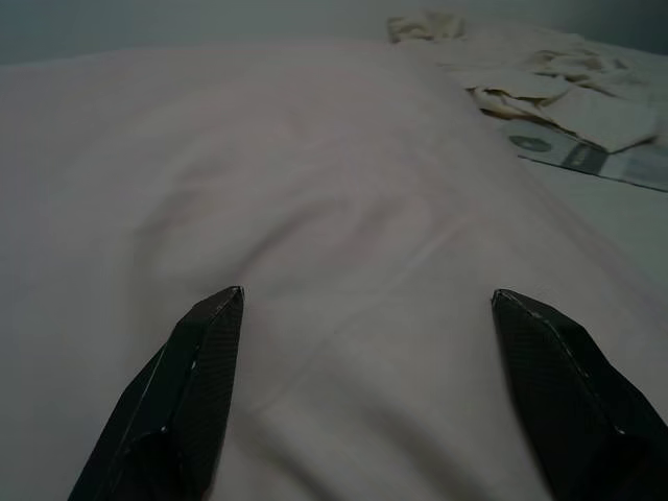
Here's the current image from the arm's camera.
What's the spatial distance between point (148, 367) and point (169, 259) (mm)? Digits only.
46

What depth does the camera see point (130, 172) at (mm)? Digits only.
147

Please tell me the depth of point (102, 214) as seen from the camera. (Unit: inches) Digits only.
5.0

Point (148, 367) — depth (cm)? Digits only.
7.6

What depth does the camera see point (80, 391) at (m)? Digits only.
0.096

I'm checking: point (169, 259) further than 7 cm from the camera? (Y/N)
Y.

